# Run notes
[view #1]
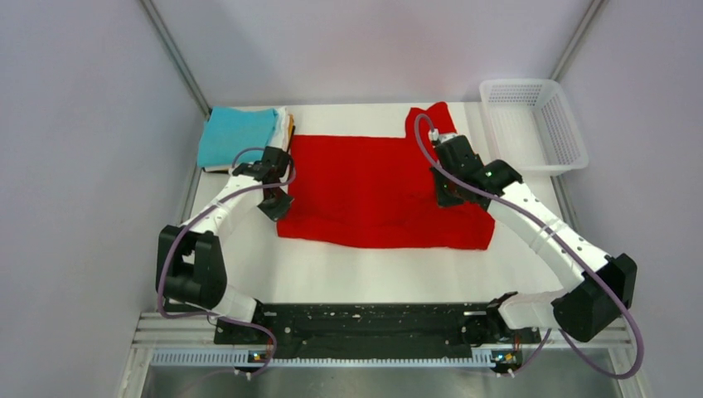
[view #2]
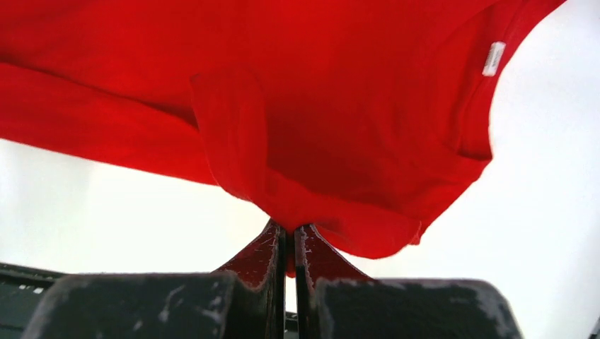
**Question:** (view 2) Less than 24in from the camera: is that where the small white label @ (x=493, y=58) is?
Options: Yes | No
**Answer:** Yes

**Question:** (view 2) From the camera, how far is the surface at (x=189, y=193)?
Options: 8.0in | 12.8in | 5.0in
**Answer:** 12.8in

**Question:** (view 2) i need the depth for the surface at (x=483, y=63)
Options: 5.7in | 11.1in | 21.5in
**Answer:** 11.1in

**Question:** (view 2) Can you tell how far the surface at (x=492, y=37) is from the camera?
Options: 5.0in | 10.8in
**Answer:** 10.8in

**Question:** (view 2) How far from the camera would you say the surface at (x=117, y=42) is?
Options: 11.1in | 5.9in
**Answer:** 11.1in

